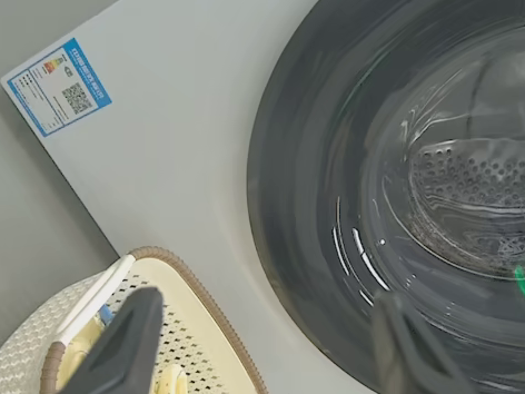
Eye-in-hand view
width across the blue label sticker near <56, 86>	62 mm
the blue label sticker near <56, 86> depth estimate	497 mm
